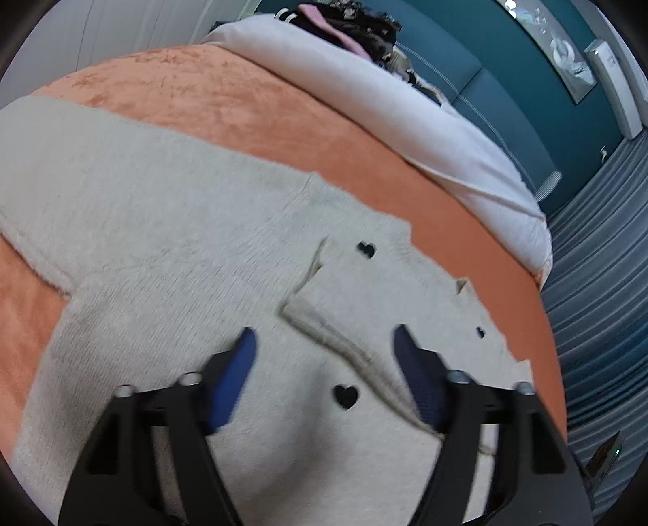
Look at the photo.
front-most of the surface at (235, 298), the surface at (315, 259) - The surface at (235, 298).
the surface at (524, 164) ↔ the surface at (492, 228) distance - 111.5 cm.
the surface at (524, 164) observed depth - 122.0 cm.
the surface at (186, 423) depth estimate - 5.2 cm.
the surface at (492, 228) rearward offset from the surface at (466, 130) - 13.5 cm.
